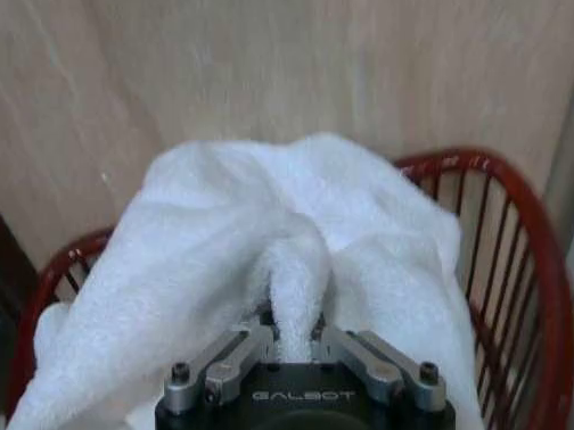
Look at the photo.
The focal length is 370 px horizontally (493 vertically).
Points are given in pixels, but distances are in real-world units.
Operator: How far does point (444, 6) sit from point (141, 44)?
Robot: about 0.210 meters
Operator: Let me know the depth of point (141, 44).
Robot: about 0.250 meters
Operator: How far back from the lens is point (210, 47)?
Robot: about 0.254 meters
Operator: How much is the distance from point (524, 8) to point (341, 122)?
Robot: about 0.136 meters
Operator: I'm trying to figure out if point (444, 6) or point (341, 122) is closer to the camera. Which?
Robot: point (444, 6)
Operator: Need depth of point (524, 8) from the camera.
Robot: about 0.256 meters
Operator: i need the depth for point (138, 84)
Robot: about 0.263 meters
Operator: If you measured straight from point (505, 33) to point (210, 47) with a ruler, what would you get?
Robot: about 0.209 meters
